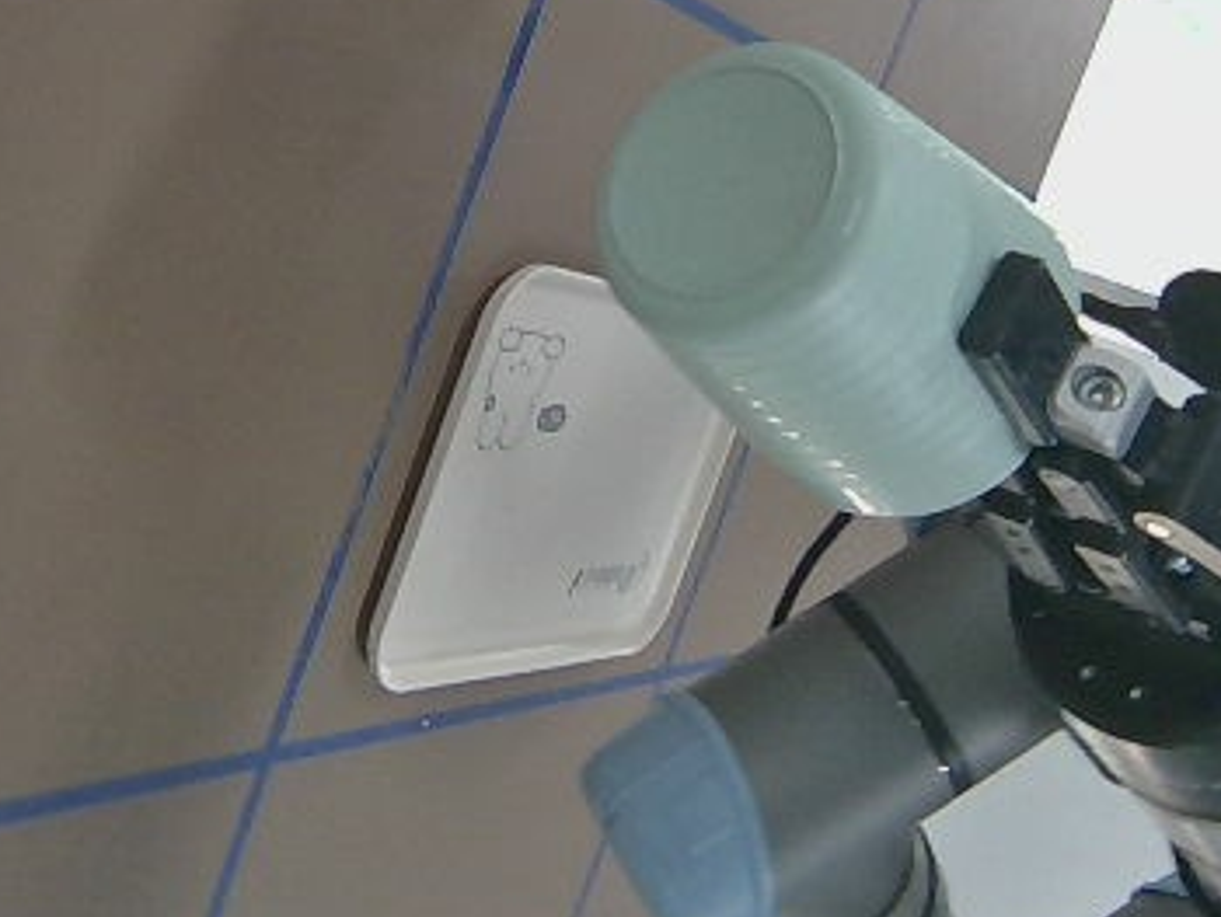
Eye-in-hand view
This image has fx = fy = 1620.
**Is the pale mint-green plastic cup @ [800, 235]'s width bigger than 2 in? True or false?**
true

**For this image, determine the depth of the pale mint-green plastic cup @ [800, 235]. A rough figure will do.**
I'd estimate 36 cm.

